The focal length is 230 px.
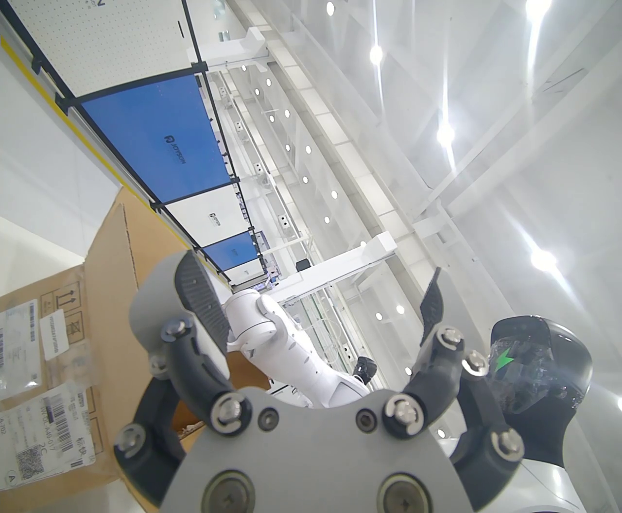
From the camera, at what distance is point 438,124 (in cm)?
461.7

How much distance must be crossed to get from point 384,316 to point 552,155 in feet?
18.647

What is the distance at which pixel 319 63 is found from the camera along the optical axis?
255.35 inches

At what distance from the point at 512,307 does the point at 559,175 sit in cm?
261.1

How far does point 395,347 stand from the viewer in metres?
7.368

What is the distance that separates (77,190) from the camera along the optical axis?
156.8 cm

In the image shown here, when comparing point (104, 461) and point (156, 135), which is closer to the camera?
point (104, 461)

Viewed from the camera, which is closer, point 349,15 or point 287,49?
point 349,15

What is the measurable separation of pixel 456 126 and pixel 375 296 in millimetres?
5148

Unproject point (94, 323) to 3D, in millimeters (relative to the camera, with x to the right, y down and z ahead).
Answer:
(-233, 69, 229)

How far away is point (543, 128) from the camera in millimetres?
3268

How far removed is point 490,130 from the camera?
3875mm

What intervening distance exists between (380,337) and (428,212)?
4417 mm

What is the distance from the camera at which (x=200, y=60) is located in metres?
1.858

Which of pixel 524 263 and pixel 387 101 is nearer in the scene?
pixel 524 263

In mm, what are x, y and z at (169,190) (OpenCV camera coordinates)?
(-1870, -850, 2865)

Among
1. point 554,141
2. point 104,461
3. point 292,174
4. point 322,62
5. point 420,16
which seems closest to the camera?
point 104,461

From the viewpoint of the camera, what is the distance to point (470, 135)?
4232 mm

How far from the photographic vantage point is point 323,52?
613.6 cm

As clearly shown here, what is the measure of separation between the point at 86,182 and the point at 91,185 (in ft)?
0.211

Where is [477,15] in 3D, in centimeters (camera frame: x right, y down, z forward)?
(258.5, -391.7, 329.3)

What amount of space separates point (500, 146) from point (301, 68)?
6504 mm

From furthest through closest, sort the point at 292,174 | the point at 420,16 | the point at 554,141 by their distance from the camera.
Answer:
the point at 292,174
the point at 420,16
the point at 554,141
